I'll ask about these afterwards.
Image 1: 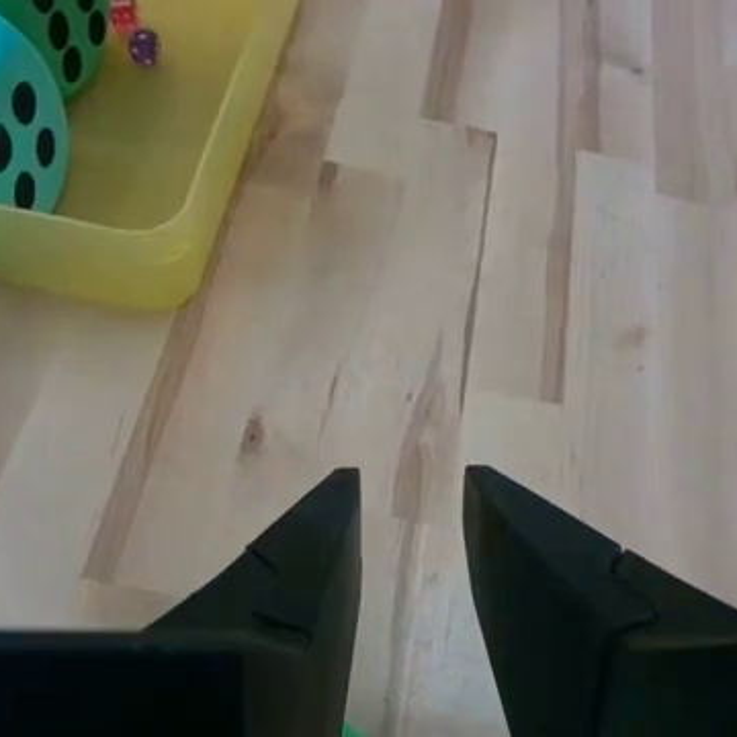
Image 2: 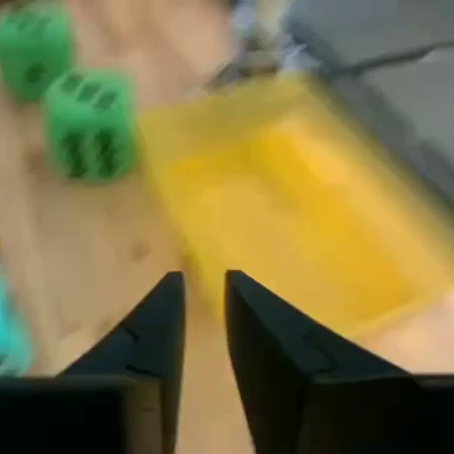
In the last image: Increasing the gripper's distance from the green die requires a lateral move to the right.
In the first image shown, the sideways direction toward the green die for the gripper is left.
